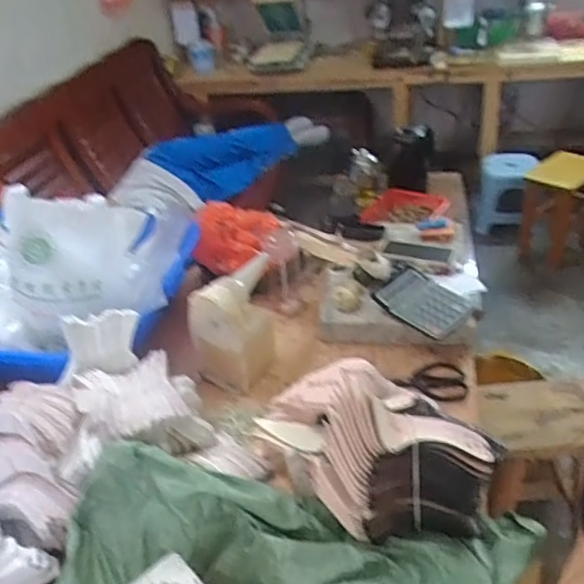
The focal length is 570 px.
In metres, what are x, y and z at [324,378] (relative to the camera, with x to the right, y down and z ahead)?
(0.047, 0.127, 0.830)

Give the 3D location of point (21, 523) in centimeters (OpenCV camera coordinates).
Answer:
(-37.7, 32.2, 79.4)

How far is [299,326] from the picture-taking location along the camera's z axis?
3.952 feet

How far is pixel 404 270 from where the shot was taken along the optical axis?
1.168m

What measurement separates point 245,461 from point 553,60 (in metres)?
1.861

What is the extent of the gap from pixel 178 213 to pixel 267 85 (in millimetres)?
1762

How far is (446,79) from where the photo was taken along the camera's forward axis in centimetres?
223.5

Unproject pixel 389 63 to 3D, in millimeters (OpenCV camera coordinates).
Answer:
(397, -930, 2307)

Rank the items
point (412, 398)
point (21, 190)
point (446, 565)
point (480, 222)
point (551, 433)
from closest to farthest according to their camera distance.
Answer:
point (446, 565) → point (412, 398) → point (21, 190) → point (551, 433) → point (480, 222)

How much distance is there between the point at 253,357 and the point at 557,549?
1004 mm

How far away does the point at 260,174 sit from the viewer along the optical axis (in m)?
2.602

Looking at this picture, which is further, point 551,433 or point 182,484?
point 551,433

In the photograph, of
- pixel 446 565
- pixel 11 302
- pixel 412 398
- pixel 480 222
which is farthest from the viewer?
pixel 480 222

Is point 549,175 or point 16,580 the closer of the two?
point 16,580

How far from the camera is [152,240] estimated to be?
101.8cm

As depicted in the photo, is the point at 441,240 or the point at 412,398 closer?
the point at 412,398

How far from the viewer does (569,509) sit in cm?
138.9

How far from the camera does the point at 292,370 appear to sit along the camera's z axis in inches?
43.35

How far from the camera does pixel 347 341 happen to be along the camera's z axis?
112.3 cm

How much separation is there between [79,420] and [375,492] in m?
0.431

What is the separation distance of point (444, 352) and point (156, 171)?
152.8 cm

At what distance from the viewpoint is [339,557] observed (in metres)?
0.720

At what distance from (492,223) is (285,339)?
1.558 m
